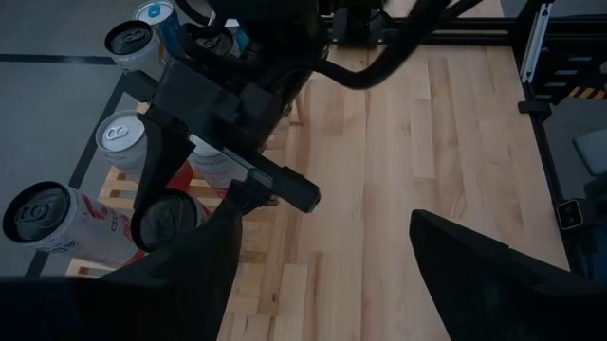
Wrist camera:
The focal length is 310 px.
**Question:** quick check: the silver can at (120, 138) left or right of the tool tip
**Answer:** left

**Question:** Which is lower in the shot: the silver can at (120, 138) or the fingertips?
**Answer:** the fingertips

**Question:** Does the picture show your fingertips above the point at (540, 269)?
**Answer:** yes

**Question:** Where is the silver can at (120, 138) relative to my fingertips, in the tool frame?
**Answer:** 0.208 m to the left, then 0.021 m down, then 0.222 m forward

